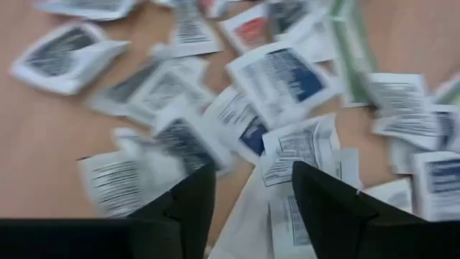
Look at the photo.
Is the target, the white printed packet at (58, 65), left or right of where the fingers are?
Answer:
Left.
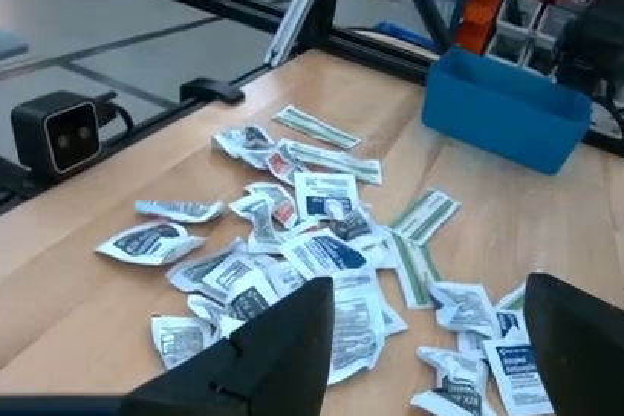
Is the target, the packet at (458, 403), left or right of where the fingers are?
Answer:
Right.
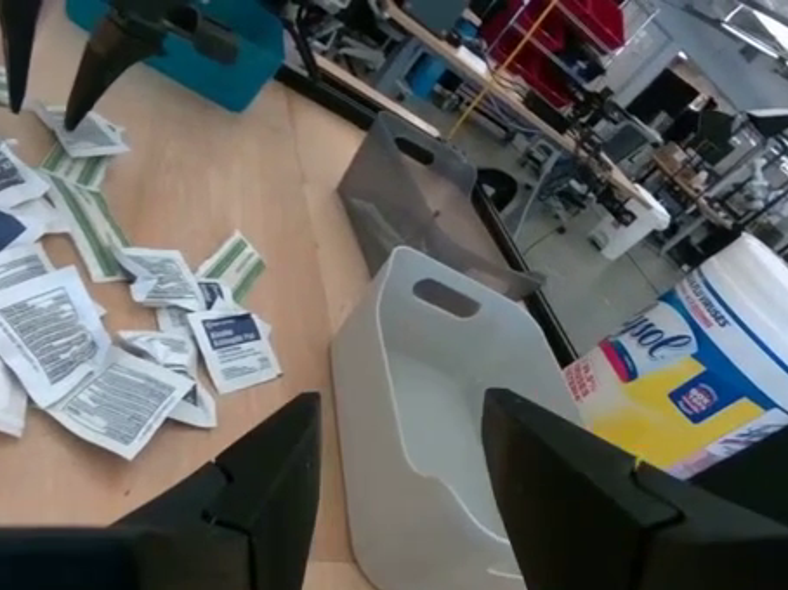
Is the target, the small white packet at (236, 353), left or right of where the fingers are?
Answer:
Left.
